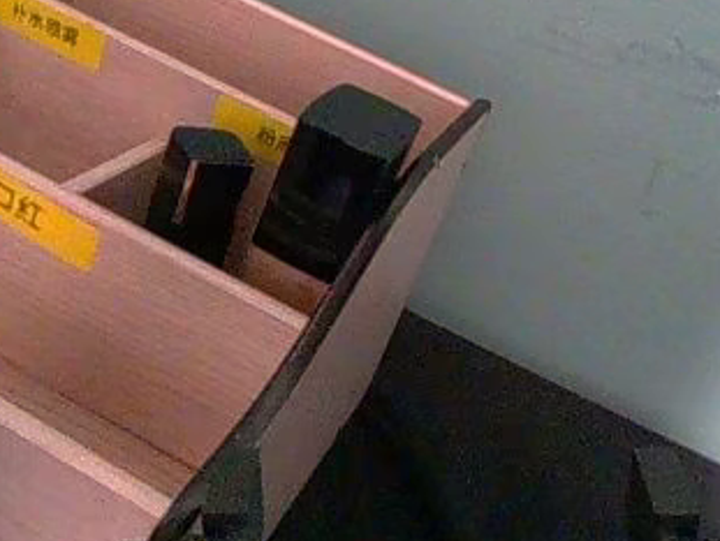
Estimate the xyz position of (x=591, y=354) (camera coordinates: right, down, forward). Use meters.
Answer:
(0.112, 0.040, 0.440)

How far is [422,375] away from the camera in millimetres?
400

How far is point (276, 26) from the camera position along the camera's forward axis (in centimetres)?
31.7

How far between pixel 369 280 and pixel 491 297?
0.214 meters

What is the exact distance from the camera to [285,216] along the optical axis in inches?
9.43

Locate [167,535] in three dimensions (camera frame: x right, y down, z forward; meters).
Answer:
(-0.035, 0.049, 0.175)

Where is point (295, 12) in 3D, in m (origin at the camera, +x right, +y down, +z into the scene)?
(-0.030, -0.119, 0.413)

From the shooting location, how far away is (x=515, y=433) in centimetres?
38.9

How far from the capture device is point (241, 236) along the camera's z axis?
278mm

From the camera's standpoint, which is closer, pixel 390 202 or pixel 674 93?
pixel 390 202

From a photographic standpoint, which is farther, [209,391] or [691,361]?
[691,361]

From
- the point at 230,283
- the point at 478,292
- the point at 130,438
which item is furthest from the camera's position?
the point at 478,292

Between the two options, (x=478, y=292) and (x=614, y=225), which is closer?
(x=614, y=225)

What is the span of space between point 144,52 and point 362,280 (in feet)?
0.363

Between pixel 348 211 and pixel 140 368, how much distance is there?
0.072m

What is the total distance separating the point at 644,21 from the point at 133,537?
0.285 meters

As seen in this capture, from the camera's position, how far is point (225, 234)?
0.261 meters

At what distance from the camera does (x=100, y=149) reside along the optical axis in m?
0.303

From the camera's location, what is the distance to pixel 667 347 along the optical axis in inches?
16.71

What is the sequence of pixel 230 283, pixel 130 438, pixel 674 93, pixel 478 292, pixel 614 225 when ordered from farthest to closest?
pixel 478 292 → pixel 614 225 → pixel 674 93 → pixel 130 438 → pixel 230 283

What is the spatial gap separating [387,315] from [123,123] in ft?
0.356

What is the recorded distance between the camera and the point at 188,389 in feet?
0.816

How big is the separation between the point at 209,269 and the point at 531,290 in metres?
0.234
